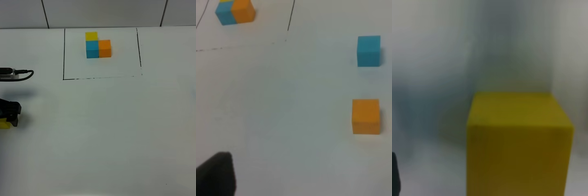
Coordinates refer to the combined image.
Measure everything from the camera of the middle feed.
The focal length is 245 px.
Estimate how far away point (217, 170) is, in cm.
10.1
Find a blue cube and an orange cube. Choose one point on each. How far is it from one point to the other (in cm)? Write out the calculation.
Blue cube: at (368, 49), depth ≈ 43.5 cm
Orange cube: at (365, 116), depth ≈ 36.0 cm
Gap across the image ≈ 11.4 cm
Depth gap = 43.5 − 36.0 = 7.5 cm
Straight-line distance = √(gap across the image² + depth gap²) = √(11.4² + 7.5²) = 13.6 cm
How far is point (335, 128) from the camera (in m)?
0.398
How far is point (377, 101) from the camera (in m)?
0.372
